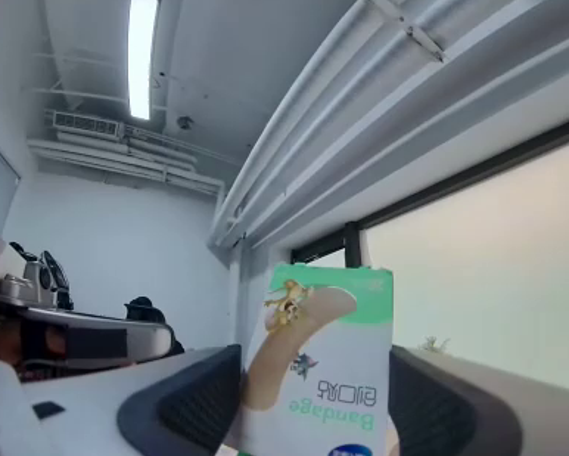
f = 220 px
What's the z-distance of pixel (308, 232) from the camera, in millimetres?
Pixel (308, 232) sits about 1866 millimetres away.

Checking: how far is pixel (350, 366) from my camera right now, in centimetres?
Pixel (350, 366) sits about 8.3 centimetres away.

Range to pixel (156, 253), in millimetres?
Pixel (156, 253) sits about 2695 millimetres away.

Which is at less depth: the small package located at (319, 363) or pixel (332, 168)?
That would be the small package located at (319, 363).

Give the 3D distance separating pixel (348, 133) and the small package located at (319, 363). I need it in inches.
It's about 47.4 inches.

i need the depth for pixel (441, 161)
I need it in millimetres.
Depth: 852 millimetres.

